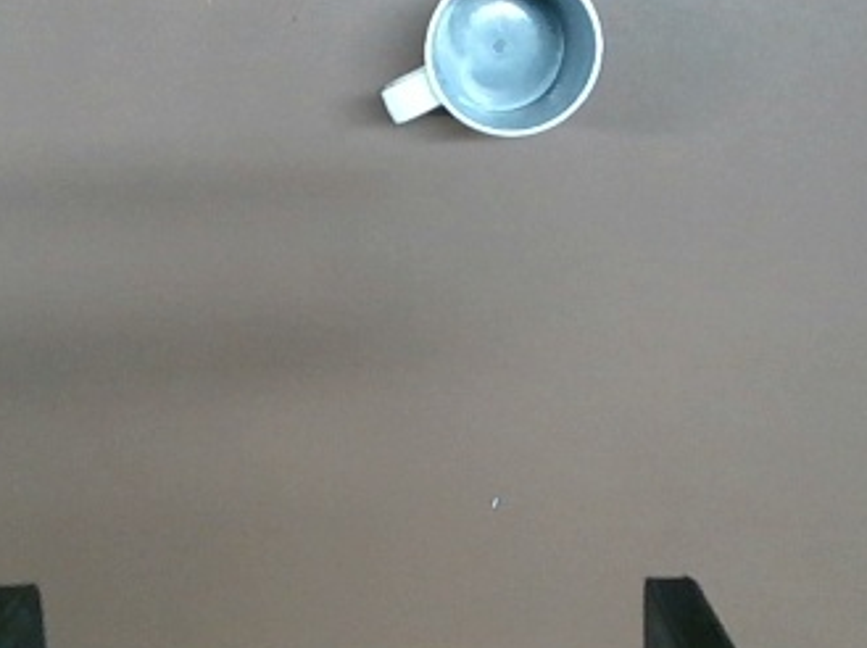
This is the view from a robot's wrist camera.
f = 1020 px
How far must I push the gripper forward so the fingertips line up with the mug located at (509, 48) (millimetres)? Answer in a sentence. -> Moving straight along its axis, the tool tip reaches the level of the mug located at (509, 48) after 422mm.
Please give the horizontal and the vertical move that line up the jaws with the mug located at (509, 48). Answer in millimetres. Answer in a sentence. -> To face the mug located at (509, 48) head-on, the hand should translate 68mm to the right and 110mm up.
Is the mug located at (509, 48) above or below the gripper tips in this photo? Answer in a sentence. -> The mug located at (509, 48) appears above the gripper tips in the photo.
